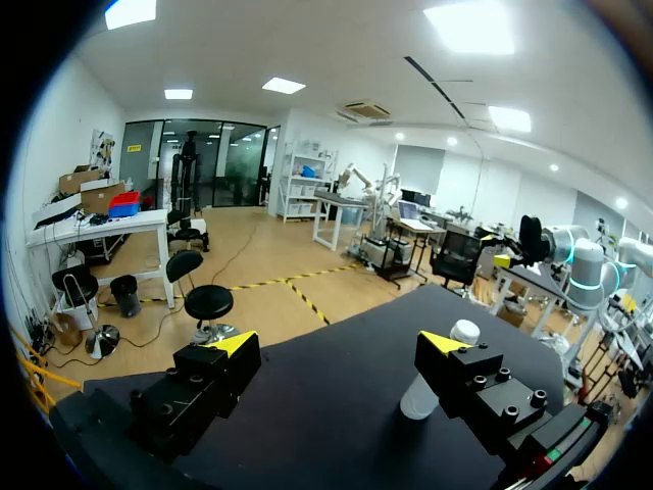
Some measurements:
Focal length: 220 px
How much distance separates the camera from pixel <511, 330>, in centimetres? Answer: 53.1 centimetres from the camera.
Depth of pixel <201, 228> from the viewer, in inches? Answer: I'd estimate 93.9 inches.
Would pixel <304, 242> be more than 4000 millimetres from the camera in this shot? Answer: no
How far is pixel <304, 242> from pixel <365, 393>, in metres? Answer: About 2.971 metres.
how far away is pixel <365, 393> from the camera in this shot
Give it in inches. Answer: Looks like 13.2 inches.
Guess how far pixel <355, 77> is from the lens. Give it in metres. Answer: It's roughly 1.819 metres from the lens.
